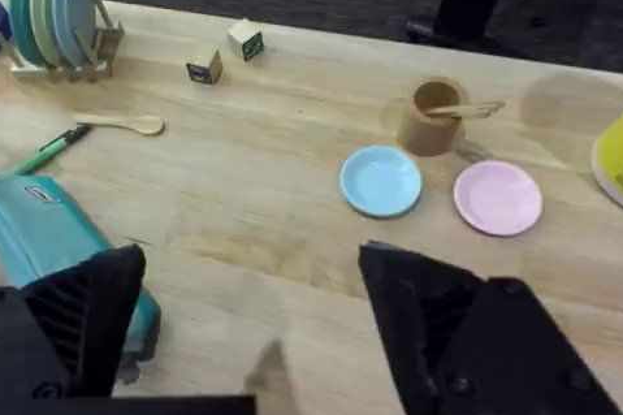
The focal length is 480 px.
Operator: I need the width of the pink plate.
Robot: ~8.0 centimetres
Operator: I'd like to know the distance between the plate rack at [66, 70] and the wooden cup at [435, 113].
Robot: ~42.8 centimetres
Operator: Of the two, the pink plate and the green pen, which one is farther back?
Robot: the green pen
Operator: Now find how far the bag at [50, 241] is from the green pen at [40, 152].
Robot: ~16.9 centimetres
